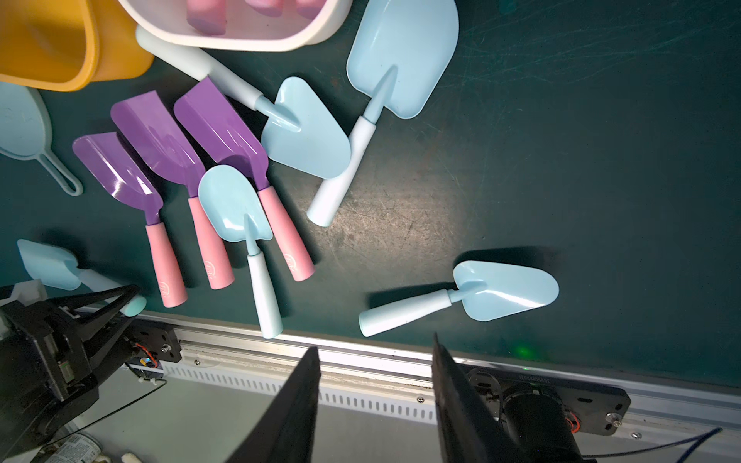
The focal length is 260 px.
Q1. Advance the TCP 300 millimetres along its approach direction: would it remain short of the pale blue plastic shovel at (500,290)?
A1. No.

Q2. How big is the gap between the gripper tips and the purple shovel at (98,150) (millimeters)? Number only.
A2. 357

Q3. Relative to where the hand is now, is the pale blue plastic shovel at (500,290) left or right?
A3. right

